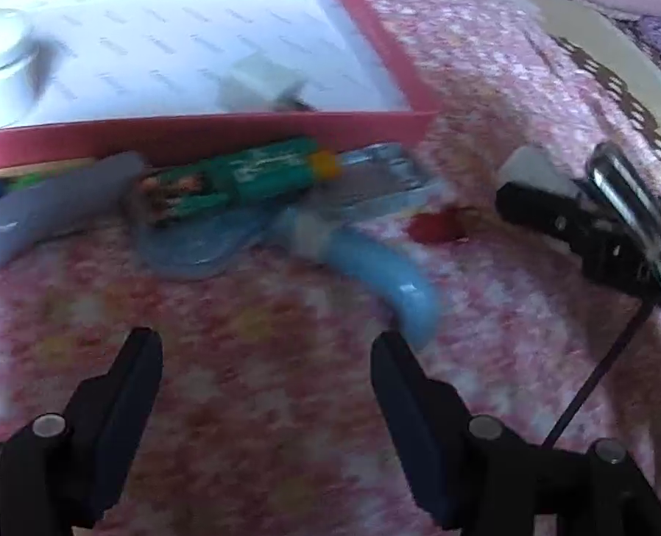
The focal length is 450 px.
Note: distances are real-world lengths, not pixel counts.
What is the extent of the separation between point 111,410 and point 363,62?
240 millimetres

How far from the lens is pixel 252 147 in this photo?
6.78 inches

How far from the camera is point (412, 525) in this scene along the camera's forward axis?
13.2 centimetres

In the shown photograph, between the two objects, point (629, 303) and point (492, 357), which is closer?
point (492, 357)

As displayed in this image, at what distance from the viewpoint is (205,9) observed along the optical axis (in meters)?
0.246

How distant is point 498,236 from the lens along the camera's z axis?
0.713 ft

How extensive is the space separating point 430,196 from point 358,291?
72 millimetres

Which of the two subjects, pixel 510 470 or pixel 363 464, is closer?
pixel 510 470

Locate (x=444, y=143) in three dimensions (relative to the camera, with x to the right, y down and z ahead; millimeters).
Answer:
(66, -69, 245)

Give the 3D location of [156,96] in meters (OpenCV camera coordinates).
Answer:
(-0.082, -0.082, 0.193)

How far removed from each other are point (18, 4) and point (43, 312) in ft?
0.725

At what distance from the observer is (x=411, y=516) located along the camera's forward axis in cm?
13.3

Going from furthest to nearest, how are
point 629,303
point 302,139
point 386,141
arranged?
point 629,303, point 386,141, point 302,139

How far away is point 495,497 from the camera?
0.064 metres

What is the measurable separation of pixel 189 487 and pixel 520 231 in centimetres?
19.5

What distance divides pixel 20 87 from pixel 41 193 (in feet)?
0.238

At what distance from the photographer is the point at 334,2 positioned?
0.268 m

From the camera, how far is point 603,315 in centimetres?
21.4

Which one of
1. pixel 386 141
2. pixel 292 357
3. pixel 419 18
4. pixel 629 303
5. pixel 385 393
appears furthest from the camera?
pixel 419 18

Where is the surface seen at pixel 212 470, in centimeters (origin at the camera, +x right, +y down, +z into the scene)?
(-3.3, 6.1, 12.1)

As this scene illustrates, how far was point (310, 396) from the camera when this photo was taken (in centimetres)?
14.5

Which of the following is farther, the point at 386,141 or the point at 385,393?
the point at 386,141

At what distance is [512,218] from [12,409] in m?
0.206
